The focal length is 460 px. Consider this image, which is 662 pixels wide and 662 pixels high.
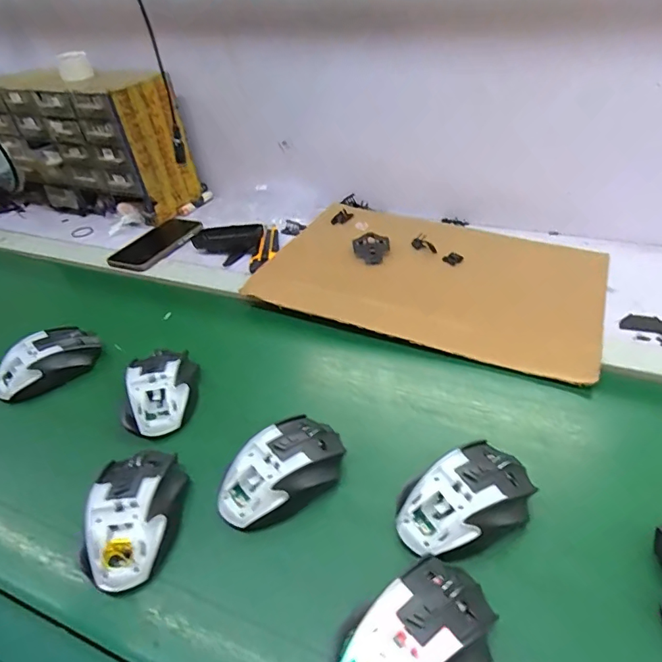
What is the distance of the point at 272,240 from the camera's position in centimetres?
75.1

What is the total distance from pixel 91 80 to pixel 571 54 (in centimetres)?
79.0

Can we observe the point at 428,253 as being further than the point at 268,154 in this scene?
No

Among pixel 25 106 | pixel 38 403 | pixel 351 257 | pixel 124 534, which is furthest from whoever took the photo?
pixel 25 106

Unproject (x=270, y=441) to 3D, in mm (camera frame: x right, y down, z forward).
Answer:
(-53, 97, 402)

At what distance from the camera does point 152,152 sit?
836mm

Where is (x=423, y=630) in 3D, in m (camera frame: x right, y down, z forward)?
(0.057, 0.184, 0.275)

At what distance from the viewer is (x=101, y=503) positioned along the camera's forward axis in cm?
37.1

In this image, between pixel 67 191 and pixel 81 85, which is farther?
pixel 67 191

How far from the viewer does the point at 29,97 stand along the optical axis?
907 millimetres

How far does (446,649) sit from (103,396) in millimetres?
446

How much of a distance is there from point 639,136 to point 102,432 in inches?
31.67

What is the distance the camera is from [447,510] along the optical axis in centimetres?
34.6

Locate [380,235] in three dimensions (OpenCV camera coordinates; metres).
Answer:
(0.075, -0.145, 0.704)

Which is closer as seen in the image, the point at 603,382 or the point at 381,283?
the point at 603,382

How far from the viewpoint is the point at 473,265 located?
2.119 feet

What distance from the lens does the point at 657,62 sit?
59.3 centimetres

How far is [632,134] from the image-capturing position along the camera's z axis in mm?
645

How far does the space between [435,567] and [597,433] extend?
0.709 ft

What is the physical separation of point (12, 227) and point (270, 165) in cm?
56.1

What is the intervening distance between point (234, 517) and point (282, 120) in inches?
33.70

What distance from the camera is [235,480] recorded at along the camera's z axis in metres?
0.39

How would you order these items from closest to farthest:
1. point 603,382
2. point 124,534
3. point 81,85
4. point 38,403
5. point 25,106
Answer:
point 124,534, point 603,382, point 38,403, point 81,85, point 25,106
